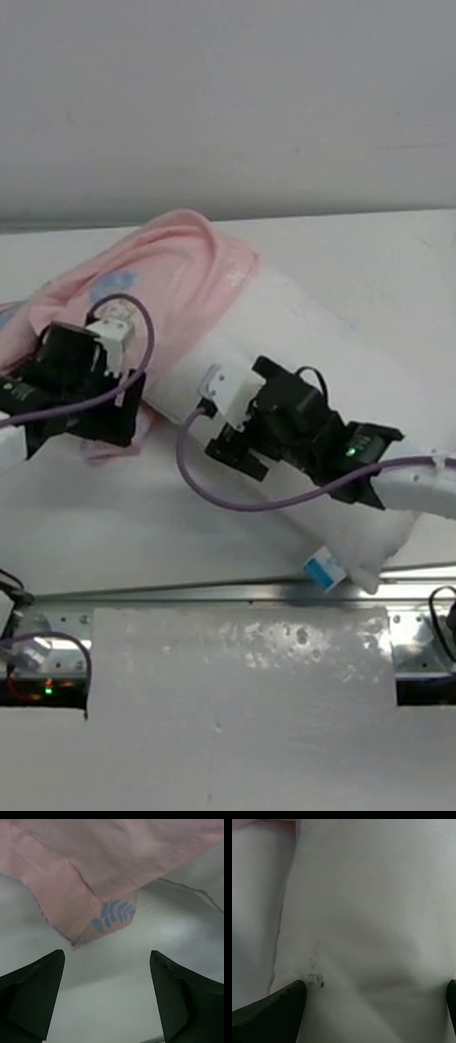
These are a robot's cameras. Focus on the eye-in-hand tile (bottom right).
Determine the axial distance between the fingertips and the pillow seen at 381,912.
Something like 0.031 m.

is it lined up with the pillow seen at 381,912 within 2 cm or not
no

